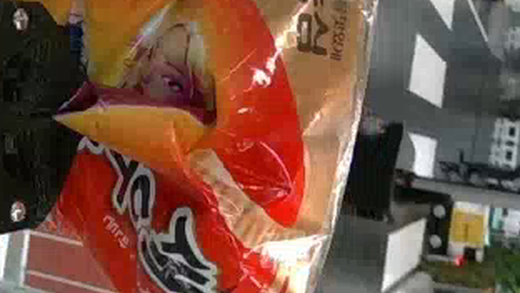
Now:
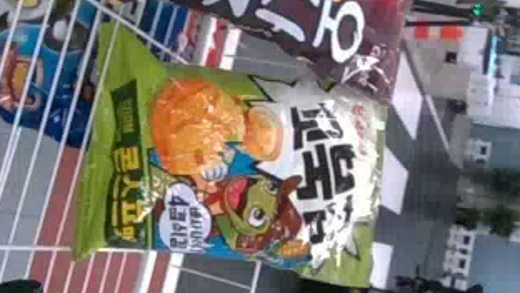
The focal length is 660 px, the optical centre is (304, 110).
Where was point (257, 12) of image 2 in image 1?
out of view
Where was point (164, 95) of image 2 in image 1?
out of view
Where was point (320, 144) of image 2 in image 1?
out of view
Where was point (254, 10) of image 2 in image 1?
out of view
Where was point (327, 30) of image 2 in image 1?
out of view
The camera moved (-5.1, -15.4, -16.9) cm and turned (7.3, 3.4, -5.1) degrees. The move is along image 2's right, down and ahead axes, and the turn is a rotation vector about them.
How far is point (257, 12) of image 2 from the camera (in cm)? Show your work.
In image 1: out of view, so can't triangulate
Depth ~ 46.4 cm
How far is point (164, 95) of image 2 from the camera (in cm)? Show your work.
In image 1: out of view, so can't triangulate
Depth ~ 45.6 cm
